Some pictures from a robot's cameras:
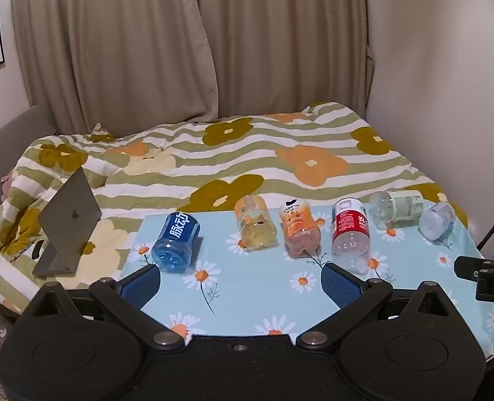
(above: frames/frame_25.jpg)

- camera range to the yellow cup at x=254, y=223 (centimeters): 39.7
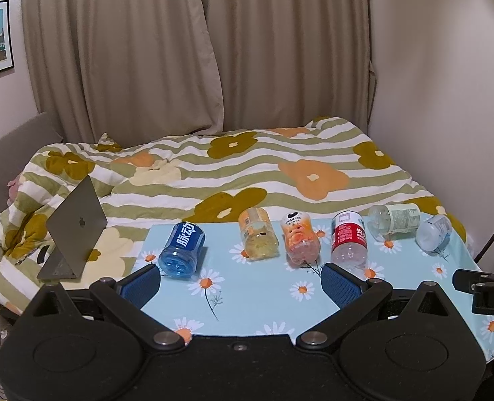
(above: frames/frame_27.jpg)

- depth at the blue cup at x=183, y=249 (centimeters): 39.3
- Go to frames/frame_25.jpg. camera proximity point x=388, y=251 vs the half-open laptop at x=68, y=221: point x=388, y=251
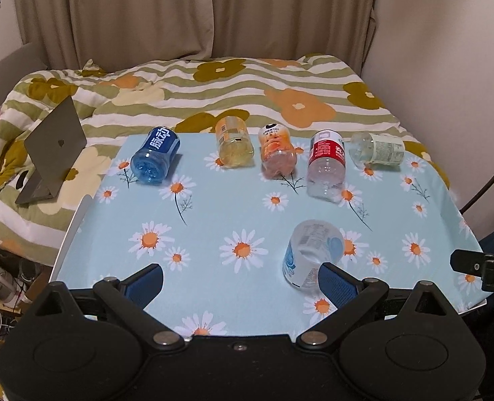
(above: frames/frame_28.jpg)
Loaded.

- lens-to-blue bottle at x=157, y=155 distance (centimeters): 37.3
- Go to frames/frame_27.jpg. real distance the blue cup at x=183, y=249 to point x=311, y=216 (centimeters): 51.4
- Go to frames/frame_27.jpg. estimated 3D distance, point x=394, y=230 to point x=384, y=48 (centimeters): 122.9
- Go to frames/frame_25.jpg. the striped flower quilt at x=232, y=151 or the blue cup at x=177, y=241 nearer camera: blue cup
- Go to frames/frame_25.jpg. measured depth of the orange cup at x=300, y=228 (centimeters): 38.2
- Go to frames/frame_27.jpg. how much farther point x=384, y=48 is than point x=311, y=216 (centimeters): 27.4
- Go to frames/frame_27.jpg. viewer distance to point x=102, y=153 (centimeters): 132.4
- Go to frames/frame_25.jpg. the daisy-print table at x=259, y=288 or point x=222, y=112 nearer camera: daisy-print table at x=259, y=288
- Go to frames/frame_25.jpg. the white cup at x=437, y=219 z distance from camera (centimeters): 37.5
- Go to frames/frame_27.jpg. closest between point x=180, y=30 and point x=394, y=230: point x=394, y=230
